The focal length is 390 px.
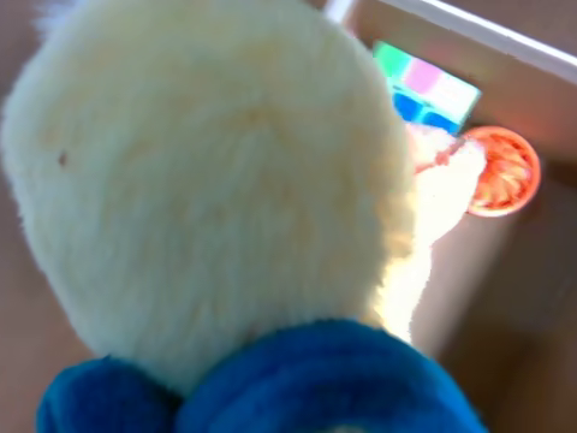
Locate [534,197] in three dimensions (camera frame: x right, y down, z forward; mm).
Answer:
(152, -11, 243)

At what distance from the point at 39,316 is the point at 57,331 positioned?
0.060 ft

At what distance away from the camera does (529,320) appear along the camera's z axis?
24.2 centimetres

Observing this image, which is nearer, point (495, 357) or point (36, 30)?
point (495, 357)

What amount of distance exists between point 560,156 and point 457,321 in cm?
11.3

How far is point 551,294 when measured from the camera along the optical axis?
24.0 cm

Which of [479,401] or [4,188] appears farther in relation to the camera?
[4,188]

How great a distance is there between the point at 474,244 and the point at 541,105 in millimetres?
94

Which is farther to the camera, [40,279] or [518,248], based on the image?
[40,279]

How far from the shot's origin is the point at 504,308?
24.4 cm

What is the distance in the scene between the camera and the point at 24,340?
0.935ft

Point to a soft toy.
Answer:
(203,181)

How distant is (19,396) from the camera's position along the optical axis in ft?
0.933

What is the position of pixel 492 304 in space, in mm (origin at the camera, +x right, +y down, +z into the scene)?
(127, 55, 245)

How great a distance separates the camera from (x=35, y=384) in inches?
11.15

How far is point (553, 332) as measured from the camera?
0.775 feet

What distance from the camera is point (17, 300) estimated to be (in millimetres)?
287

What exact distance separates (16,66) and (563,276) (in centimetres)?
40.9
